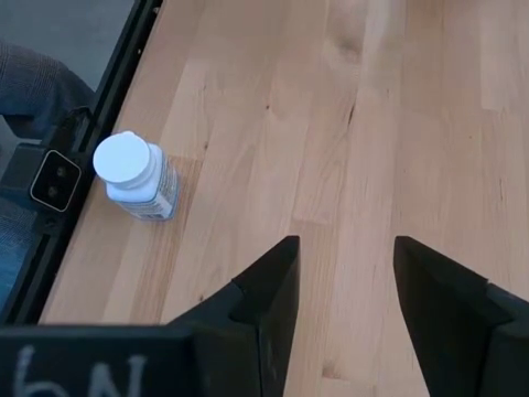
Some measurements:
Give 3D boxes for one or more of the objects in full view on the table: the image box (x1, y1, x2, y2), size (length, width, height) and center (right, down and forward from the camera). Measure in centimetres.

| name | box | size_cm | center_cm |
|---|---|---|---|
| white pill bottle | [94, 131, 179, 221] | [4.7, 4.3, 8.2] | [-9.7, -1.1, 31.2] |

